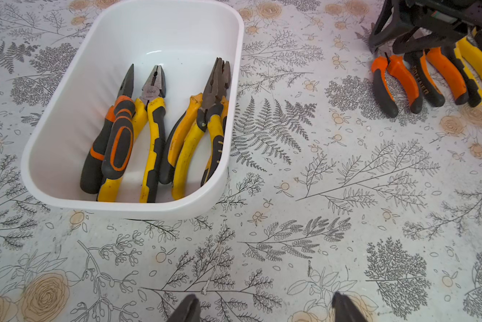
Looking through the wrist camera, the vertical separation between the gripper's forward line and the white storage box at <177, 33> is 8.7 centimeters up.
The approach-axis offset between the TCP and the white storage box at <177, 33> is 27.7 centimeters.
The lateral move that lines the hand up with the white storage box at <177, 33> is 12.0 centimeters to the left.
